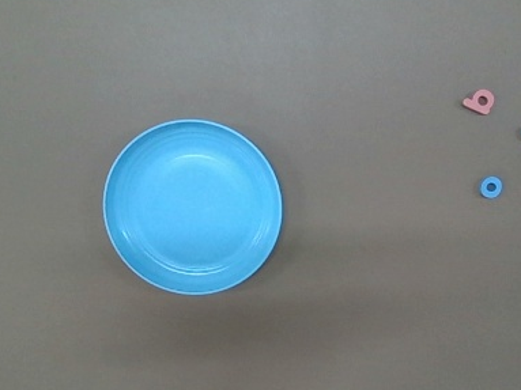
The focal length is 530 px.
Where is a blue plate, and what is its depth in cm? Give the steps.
Pixel: (193, 199)
Edge pixels: (104, 207), (280, 207)
Apparent span = 280 - 104 = 176 px
True span ≈ 19.7 cm
Distance from the camera = focal length * true span / apparent span = 530 * 19.7 / 176 = 59.3 cm
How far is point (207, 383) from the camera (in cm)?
65.5
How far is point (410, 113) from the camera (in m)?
0.59
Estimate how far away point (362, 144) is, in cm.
59.9
